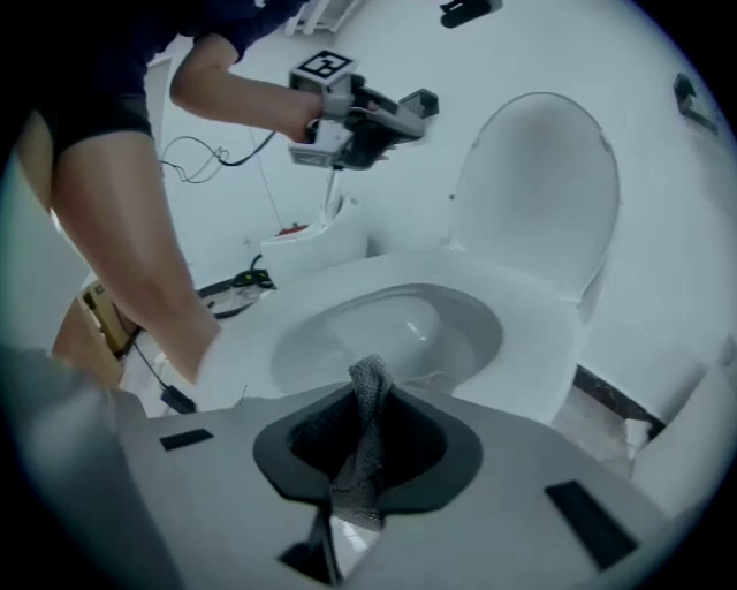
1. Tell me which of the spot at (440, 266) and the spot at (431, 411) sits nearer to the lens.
the spot at (431, 411)
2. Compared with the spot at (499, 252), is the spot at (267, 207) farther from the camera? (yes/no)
yes
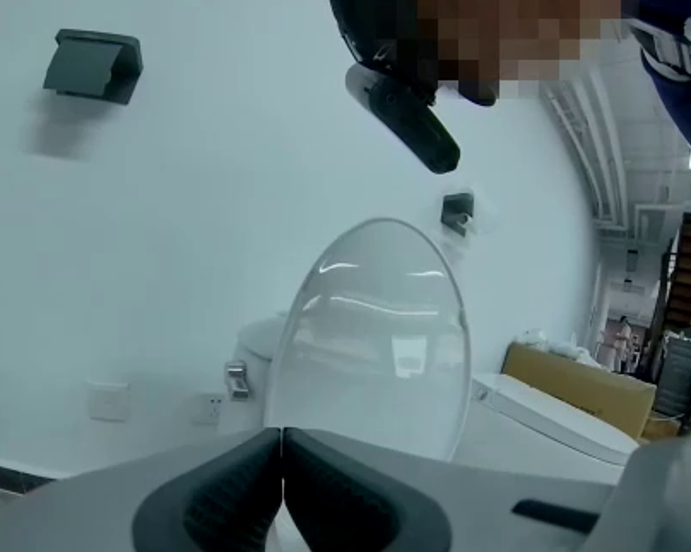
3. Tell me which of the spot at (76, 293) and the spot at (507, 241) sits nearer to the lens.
the spot at (76, 293)
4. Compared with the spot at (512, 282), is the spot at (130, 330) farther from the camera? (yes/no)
no
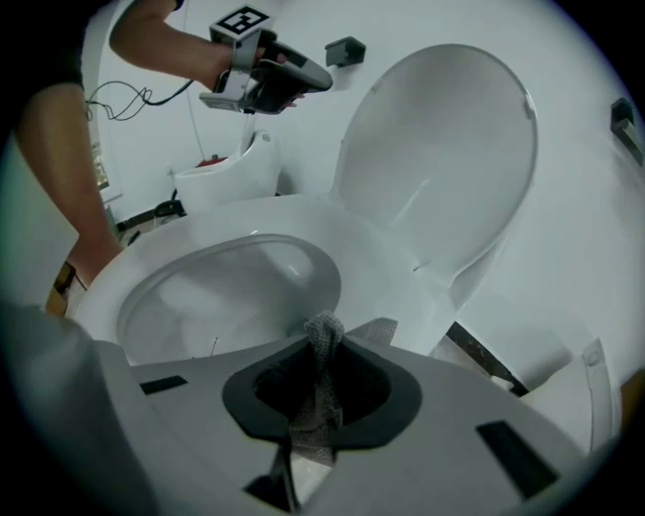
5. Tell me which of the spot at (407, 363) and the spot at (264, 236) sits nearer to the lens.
the spot at (407, 363)
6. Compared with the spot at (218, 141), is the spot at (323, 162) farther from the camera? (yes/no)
no
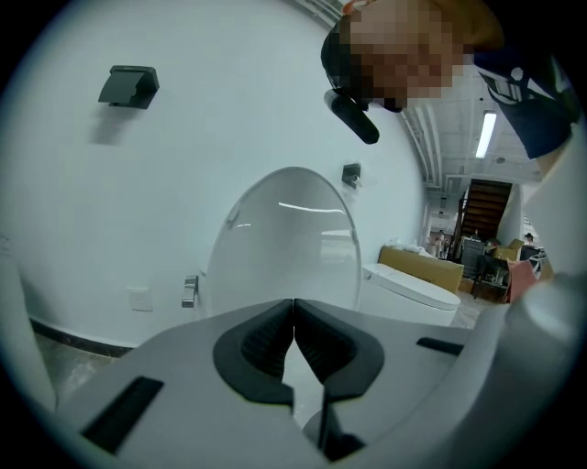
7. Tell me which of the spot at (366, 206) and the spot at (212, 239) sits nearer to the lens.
the spot at (212, 239)
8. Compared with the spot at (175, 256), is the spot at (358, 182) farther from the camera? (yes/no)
yes
